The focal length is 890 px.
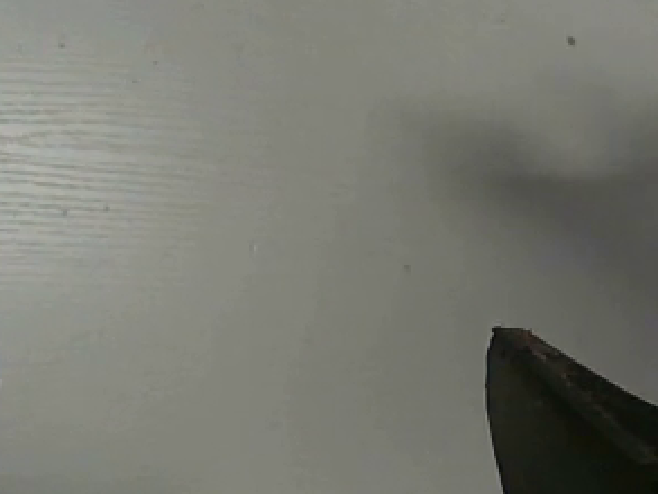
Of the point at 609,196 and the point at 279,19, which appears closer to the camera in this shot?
the point at 279,19

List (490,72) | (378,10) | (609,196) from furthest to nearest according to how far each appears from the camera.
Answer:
(609,196) > (490,72) > (378,10)

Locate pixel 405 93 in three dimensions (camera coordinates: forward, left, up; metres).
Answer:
(0.471, -0.040, 0.081)

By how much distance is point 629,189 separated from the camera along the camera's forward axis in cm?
55.5

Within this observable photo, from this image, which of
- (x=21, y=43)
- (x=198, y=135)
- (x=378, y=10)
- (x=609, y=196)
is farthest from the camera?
(x=609, y=196)

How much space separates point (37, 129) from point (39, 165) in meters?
0.015

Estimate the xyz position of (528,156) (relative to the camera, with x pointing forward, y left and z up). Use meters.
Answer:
(0.514, -0.114, 0.052)

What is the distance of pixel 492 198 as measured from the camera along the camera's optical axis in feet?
1.630

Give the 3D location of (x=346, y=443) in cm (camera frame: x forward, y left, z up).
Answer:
(43.6, -0.8, -9.7)

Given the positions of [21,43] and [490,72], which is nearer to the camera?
[21,43]

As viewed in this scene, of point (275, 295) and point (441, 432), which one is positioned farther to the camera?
point (441, 432)

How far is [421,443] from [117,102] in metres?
0.229

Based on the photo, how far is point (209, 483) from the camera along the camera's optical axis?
0.397 m

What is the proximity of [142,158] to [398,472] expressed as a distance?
20.3 cm

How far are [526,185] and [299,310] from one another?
0.165 metres

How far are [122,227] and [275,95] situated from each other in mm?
102

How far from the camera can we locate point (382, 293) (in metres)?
0.454

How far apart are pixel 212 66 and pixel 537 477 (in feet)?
1.060

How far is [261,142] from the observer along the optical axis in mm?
424

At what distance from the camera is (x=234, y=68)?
41.9 cm

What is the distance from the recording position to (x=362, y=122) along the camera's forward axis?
455 mm

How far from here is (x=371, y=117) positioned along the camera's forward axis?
0.458m

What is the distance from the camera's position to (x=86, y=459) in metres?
0.368
